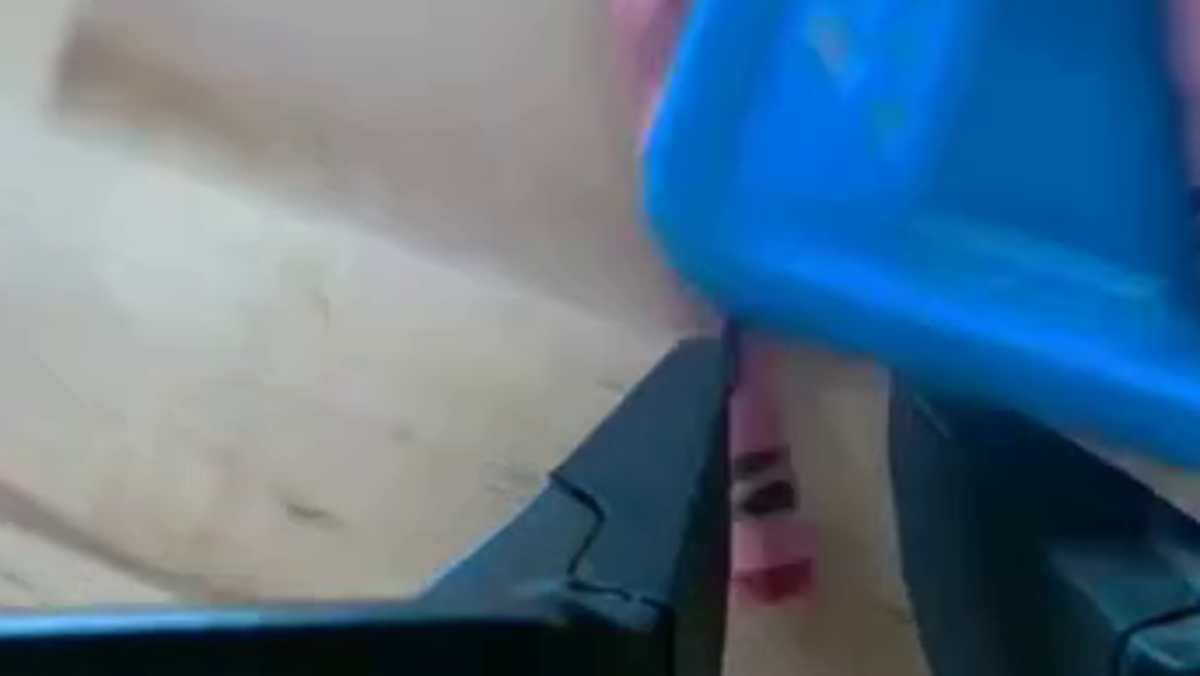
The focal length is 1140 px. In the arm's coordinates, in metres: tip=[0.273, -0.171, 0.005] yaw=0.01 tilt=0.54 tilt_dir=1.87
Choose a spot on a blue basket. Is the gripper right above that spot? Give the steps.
Blue basket: at (921, 194)
Spot straight below the gripper: (850, 388)
Error right in the image ≈ 0.008 m
Error up in the image ≈ 0.020 m
Image right, in the arm's axes = (cos(yaw), sin(yaw)) = (cos(0.01), sin(0.01)) = (1.000, 0.010)
Image up, in the arm's axes = (-sin(yaw), cos(yaw)) = (-0.010, 1.000)
Move = error right × image right + error up × image up = 0.008 × (1.000, 0.010) + 0.020 × (-0.010, 1.000) = (0.008, 0.020) m
Target = tip + move = (0.273, -0.171) + (0.008, 0.020) = (0.281, -0.151) m
Distance to move = √(0.008² + 0.020²) = 0.022 m
Lined up (within 0.02 m)? 0.022 ≥ 0.02, so no
